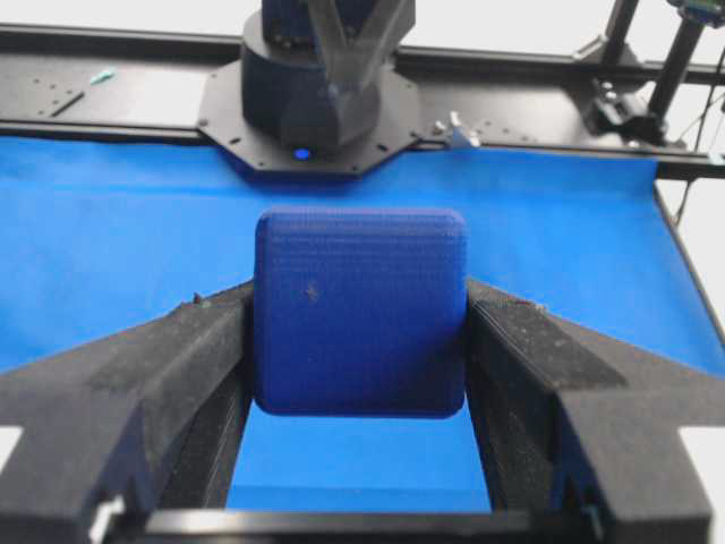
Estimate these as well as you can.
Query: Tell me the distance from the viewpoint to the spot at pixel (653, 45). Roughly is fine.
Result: About 81 cm
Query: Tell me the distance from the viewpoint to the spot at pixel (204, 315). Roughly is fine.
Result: About 13 cm
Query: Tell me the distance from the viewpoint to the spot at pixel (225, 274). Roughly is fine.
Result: About 54 cm
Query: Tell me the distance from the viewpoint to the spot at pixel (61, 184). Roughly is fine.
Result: About 60 cm
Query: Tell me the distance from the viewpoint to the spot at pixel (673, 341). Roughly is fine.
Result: About 52 cm
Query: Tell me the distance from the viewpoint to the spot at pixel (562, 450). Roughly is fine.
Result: About 10 cm
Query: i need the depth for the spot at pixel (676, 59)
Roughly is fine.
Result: About 69 cm
